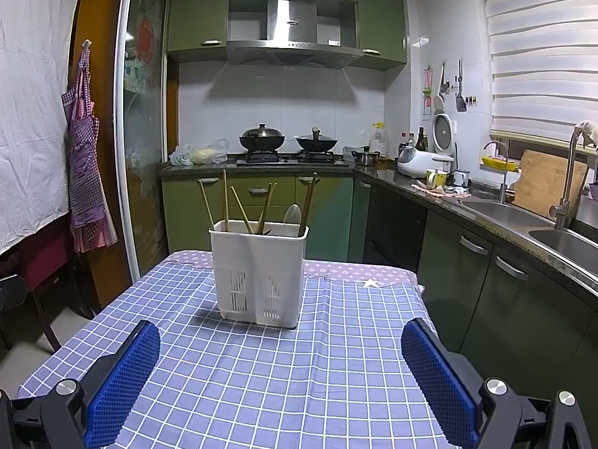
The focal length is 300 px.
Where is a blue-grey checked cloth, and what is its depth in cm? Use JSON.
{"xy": [304, 438], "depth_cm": 28.0}
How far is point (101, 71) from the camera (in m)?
1.089
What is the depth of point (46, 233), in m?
1.159
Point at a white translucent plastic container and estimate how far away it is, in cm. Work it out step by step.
Location: (259, 271)
Endpoints: (214, 268), (302, 277)
Apparent size = √((302 − 214)² + (277 − 268)²) = 88 px
True size ≈ 13.9 cm
Depth = focal length × true size ÷ apparent size = 300 × 13.9 ÷ 88 = 47.4 cm
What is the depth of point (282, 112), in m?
2.244
